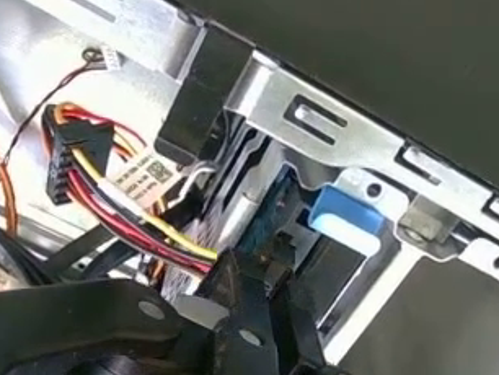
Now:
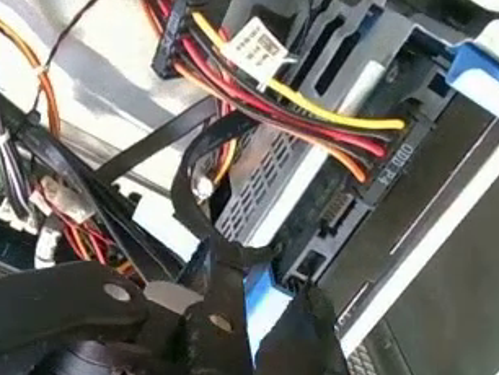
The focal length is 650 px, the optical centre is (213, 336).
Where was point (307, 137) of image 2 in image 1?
[184, 270]
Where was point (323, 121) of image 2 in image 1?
[197, 256]
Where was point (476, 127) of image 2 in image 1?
[354, 260]
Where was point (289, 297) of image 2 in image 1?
out of view
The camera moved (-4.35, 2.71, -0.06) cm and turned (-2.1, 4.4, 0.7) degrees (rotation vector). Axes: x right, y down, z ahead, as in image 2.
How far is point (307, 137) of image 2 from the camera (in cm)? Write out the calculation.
Same point in image 1: (184, 270)
Lens distortion: small
Corrected for the turn = (184, 270) rotated by (2.1, -4.4, -0.7) degrees = (133, 246)
Shift in x = 133 - 307 = -174 px
Pixels from centre = 133 - 213 = -80 px
Depth = (focal length * move right - pixels from centre * move ahead) / shift = (650 * (-4.35) - (-80) * (-0.06)) / (-174) = (-2827.5 - 4.8) / (-174) = -2832.3 / (-174) = 16.3 cm
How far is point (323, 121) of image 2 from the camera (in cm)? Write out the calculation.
Same point in image 1: (197, 256)
Lens distortion: small
Corrected for the turn = (197, 256) rotated by (2.1, -4.4, -0.7) degrees = (146, 232)
Shift in x = 146 - 323 = -177 px
Pixels from centre = 146 - 213 = -67 px
Depth = (focal length * move right - pixels from centre * move ahead) / shift = (650 * (-4.35) - (-67) * (-0.06)) / (-177) = (-2827.5 - 4.02) / (-177) = -2831.52 / (-177) = 16.0 cm
